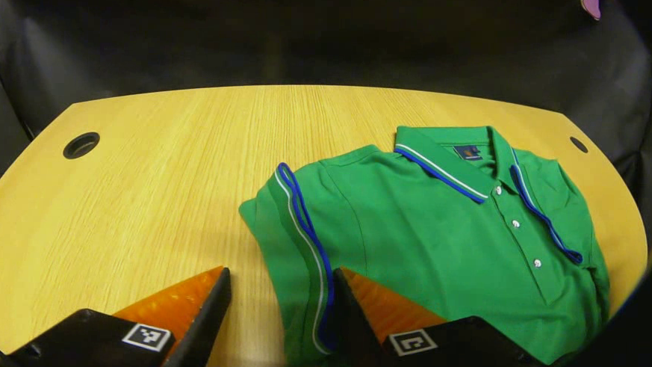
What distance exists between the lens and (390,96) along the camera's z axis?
11.61 inches

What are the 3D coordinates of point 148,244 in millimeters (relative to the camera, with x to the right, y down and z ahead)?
(-125, 55, 134)

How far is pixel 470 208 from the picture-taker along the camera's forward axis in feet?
0.613

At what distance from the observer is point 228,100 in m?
0.251

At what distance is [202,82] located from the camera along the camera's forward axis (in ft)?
0.934

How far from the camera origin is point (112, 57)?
0.198m

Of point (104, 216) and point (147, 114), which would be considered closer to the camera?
point (104, 216)

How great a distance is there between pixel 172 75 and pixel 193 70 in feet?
0.118

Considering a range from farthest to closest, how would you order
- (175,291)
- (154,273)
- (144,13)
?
(144,13)
(154,273)
(175,291)

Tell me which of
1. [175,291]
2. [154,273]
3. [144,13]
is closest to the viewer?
[175,291]

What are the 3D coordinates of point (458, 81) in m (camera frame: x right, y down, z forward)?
(0.251, -0.193, 0.350)

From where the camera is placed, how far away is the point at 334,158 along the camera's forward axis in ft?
0.677

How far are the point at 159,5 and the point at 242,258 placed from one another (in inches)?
13.78

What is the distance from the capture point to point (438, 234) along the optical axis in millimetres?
171

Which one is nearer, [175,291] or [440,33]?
[175,291]

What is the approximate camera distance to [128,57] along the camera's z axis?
21.1 centimetres

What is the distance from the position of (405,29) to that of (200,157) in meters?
0.330

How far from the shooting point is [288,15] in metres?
0.228

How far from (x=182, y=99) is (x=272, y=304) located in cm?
28.1

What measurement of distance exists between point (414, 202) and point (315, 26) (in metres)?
0.265

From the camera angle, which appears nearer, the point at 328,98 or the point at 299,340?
the point at 299,340

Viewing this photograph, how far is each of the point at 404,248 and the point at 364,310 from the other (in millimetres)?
75

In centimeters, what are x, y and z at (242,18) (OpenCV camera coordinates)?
(-9.4, -23.5, 21.8)
